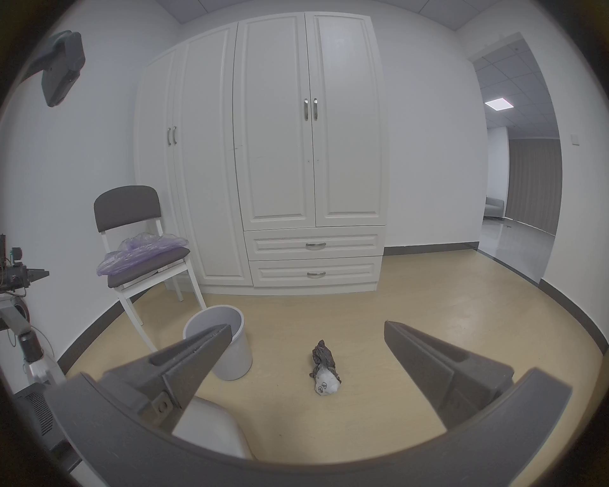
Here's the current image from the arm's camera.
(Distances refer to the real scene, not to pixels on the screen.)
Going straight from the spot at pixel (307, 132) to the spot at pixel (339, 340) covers 1005 millimeters.
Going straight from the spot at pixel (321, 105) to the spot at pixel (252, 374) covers 1239 millimeters.
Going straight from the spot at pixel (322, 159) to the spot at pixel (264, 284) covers 790 millimeters.
